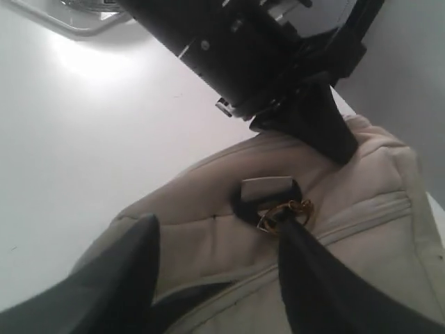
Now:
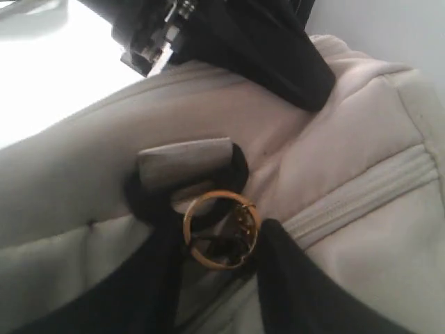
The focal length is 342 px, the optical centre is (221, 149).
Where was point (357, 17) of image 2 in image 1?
[410, 41]
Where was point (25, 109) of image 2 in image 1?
[126, 105]
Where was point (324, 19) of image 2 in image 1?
[379, 37]
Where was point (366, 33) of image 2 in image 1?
[417, 58]
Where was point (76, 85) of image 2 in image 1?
[162, 88]
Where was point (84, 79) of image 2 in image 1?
[168, 83]
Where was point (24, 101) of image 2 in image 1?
[125, 97]
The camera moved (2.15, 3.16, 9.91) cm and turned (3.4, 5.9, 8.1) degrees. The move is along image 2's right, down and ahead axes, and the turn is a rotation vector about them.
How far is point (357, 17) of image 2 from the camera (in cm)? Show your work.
Match in image 1: (410, 41)
Lens distortion: small
With the camera's turn undone = (410, 41) rotated by (-3.4, -5.9, -8.1) degrees = (349, 46)
Shift in y = 46 - 17 = 29 px
Pixels from centre = 46 - 149 = -103 px
Depth = (focal length × move down - pixels from centre × move ahead) / shift = (342 × 3.16 - (-103) × 9.91) / 29 = (1080.72 - (-1020.73)) / 29 = 2101.45 / 29 = 72.5 cm
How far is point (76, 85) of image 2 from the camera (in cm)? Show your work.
Match in image 1: (162, 88)
Lens distortion: small
With the camera's turn undone = (162, 88) rotated by (-3.4, -5.9, -8.1) degrees = (119, 119)
Shift in x = 119 - 76 = 43 px
Pixels from centre = 119 - 221 = -102 px
Depth = (focal length × move right - pixels from centre × move ahead) / shift = (342 × 2.15 - (-102) × 9.91) / 43 = (735.3 - (-1010.82)) / 43 = 1746.12 / 43 = 40.6 cm
